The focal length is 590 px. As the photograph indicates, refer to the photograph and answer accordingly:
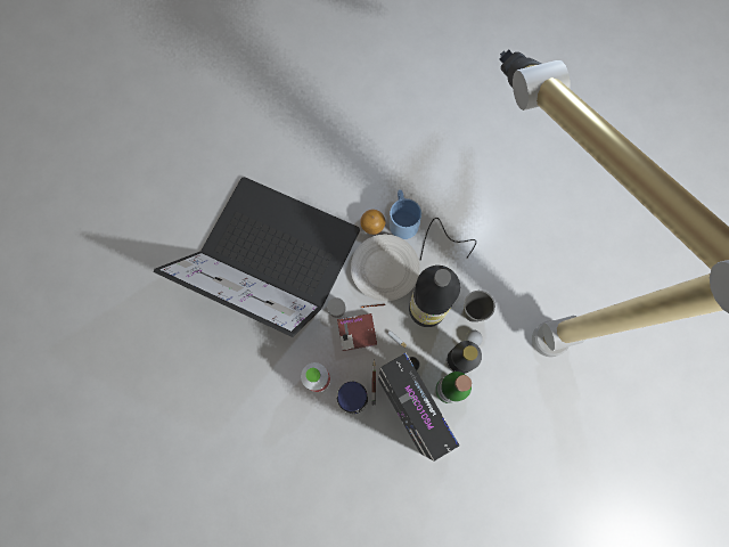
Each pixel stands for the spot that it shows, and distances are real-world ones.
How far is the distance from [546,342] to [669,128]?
67.9 cm

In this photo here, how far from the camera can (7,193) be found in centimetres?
148.7

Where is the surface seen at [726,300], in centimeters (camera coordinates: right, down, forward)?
(40.4, 3.0, 66.2)

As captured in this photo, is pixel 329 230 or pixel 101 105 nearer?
pixel 329 230

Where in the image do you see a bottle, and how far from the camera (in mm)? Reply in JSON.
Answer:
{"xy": [316, 377], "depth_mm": 1246}

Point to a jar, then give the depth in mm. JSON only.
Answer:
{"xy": [352, 397], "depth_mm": 1206}

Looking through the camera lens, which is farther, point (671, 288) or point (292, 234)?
point (292, 234)

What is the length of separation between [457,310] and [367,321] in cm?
21.6

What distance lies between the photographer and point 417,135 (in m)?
1.52

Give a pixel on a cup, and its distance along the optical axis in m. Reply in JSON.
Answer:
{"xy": [478, 305], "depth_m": 1.399}

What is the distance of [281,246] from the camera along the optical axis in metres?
1.43

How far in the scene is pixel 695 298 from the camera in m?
0.73

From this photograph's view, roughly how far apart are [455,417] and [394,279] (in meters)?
0.35

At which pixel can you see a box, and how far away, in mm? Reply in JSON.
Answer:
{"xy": [417, 408], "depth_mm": 1056}

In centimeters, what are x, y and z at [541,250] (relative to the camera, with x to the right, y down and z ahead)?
(42.9, -5.7, 143.6)

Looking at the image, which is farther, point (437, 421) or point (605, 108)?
point (605, 108)

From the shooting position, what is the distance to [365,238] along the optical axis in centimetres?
144.8

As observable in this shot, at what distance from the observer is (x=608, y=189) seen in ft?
4.83

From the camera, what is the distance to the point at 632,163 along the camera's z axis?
76.5 centimetres

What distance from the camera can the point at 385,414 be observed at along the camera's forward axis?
1.34 m

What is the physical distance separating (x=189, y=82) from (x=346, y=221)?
1.876 feet
